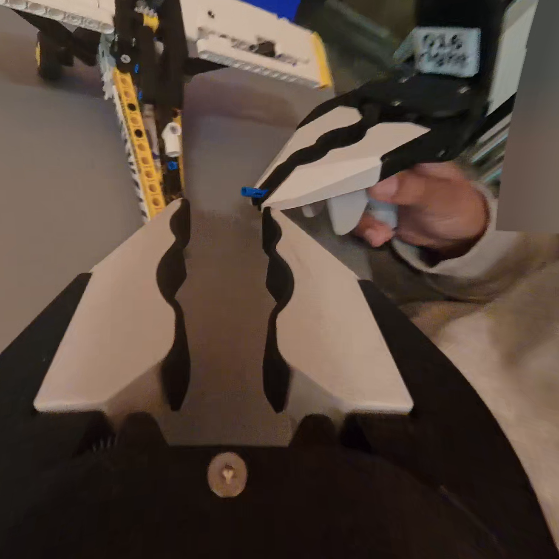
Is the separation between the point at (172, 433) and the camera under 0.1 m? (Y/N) N
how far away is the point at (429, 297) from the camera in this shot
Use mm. 341 mm
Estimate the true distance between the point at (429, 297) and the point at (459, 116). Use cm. 17.8 cm
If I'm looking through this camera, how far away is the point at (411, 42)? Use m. 3.415 m
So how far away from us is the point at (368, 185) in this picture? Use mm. 185 mm
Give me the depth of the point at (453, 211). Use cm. 25.2 cm
